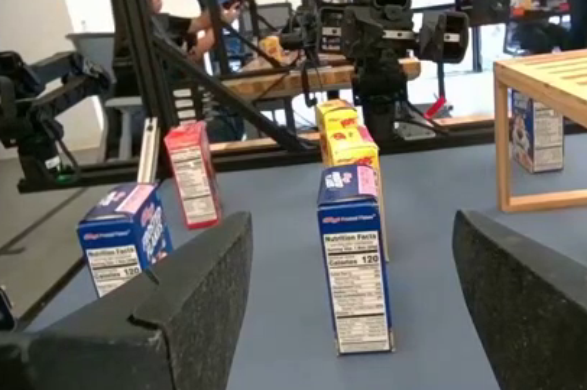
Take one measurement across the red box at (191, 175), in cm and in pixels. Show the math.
Physical size: about 4.6 cm
Opposite edges: (176, 179), (214, 171)
Apparent size = sqrt((214 - 176)^2 + (179 - 171)^2) = 39 px
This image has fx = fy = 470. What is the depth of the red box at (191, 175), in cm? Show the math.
Distance from the camera = focal length * physical size / apparent size = 470 * 4.6 / 39 = 55.4 cm
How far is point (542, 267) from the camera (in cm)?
7.4
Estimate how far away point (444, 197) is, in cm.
58.6
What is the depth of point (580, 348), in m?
0.06
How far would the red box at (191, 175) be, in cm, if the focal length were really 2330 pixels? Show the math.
Distance from the camera = focal length * physical size / apparent size = 2330 * 4.6 / 39 = 274.8 cm
